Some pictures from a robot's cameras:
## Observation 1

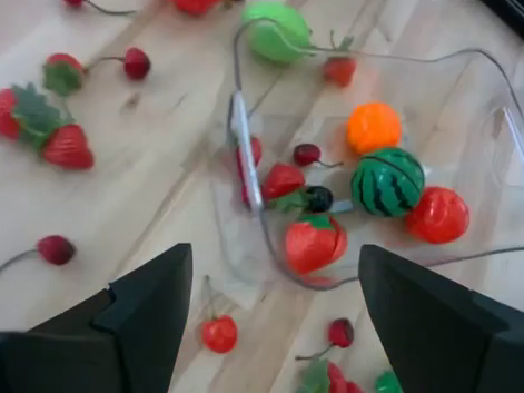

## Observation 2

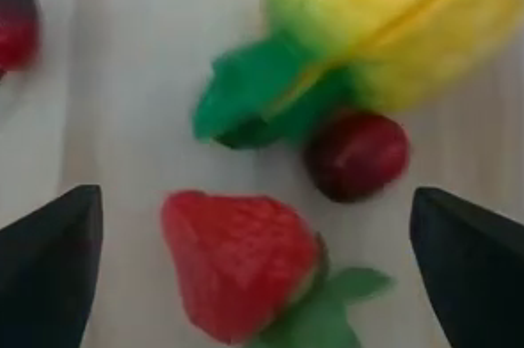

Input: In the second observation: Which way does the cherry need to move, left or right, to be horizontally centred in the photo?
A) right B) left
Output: B) left
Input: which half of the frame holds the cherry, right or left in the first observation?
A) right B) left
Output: B) left
